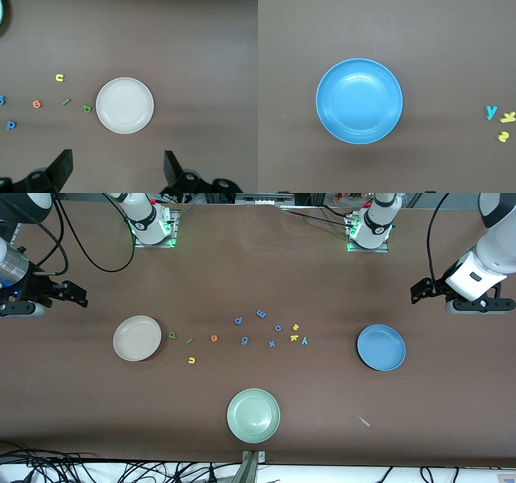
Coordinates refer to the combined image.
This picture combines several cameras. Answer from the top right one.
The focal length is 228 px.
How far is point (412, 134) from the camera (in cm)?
55.1
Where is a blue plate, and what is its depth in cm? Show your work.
Pixel: (358, 101)
Edges: (315, 101), (403, 101)
Apparent size = 403 − 315 = 88 px
True size ≈ 19.9 cm
Distance from the camera = focal length × true size / apparent size = 228 × 19.9 / 88 = 51.6 cm
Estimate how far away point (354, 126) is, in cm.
54.2
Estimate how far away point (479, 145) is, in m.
0.551
